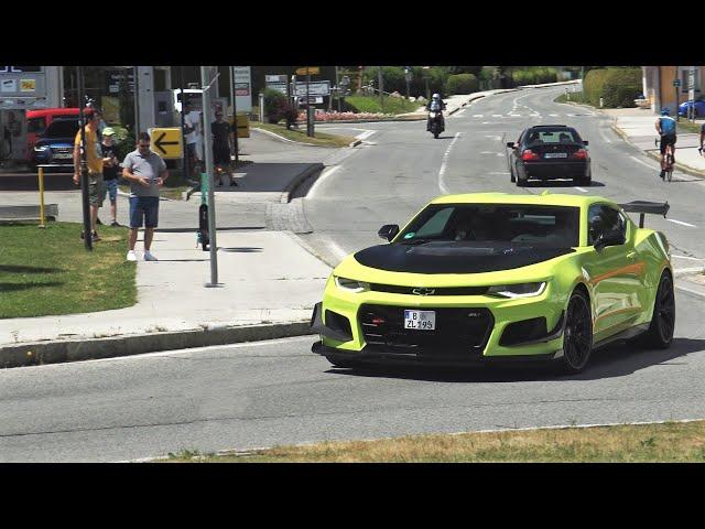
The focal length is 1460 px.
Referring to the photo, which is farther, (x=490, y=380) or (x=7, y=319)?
(x=7, y=319)

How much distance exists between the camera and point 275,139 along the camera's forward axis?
2436 inches

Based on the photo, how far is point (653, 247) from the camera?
14.0 m

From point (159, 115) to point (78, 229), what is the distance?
16088 mm

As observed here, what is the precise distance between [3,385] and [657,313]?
237 inches

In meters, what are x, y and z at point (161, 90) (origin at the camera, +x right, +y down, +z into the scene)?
(-5.74, -5.21, 43.88)

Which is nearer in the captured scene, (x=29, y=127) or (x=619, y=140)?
(x=29, y=127)

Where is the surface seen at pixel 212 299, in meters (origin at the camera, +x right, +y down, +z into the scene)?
(-1.64, 0.40, 17.05)

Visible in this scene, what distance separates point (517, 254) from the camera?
1225 centimetres

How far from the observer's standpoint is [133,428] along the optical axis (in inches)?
399

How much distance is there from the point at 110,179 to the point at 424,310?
14.6m

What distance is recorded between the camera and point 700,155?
48375mm

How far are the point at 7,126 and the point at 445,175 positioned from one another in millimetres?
12539

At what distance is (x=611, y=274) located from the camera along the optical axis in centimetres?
1296

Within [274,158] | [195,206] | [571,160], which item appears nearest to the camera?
[195,206]

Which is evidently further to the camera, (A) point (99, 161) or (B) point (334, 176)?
(B) point (334, 176)

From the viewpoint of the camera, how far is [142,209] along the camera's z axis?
67.5ft

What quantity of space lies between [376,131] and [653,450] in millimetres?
62253

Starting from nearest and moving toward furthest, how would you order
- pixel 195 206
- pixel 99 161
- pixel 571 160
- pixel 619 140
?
pixel 99 161 < pixel 195 206 < pixel 571 160 < pixel 619 140

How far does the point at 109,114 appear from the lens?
203ft

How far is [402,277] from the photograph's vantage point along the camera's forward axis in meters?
11.9

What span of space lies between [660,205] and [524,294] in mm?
3342

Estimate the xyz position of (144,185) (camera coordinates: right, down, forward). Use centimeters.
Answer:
(-290, -110, 2039)
